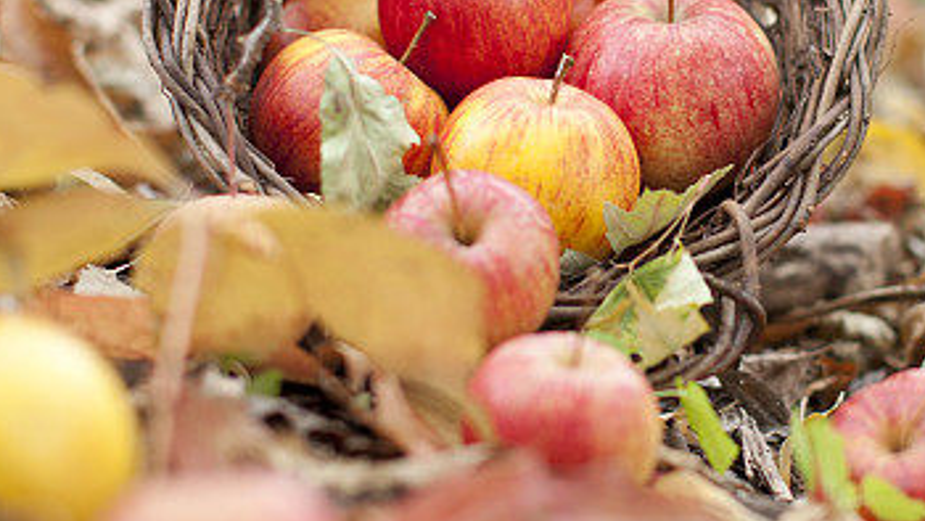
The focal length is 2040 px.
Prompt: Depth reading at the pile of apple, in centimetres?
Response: That's 73.2 centimeters.

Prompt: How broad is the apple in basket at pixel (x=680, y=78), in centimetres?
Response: I'd estimate 7.3 centimeters.

